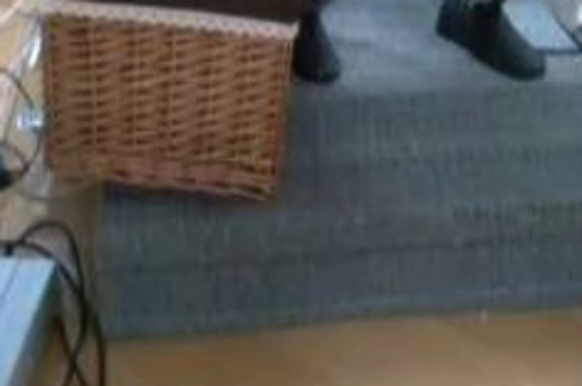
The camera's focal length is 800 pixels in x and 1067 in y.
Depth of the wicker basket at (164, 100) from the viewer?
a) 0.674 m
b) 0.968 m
b
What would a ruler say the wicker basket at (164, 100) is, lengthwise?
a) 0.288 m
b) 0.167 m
a
